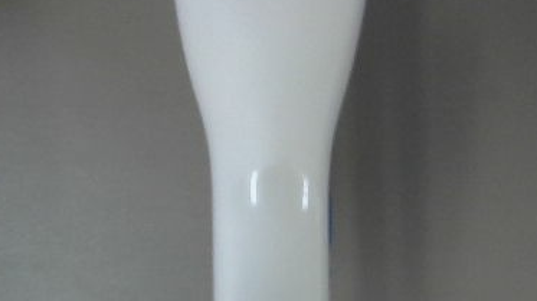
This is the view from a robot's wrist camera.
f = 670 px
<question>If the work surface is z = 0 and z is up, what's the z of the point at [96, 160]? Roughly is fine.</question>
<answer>The point at [96, 160] is 0 inches above the work surface.</answer>
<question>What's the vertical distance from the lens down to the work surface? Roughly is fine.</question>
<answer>The camera is 10 inches above the work surface.</answer>
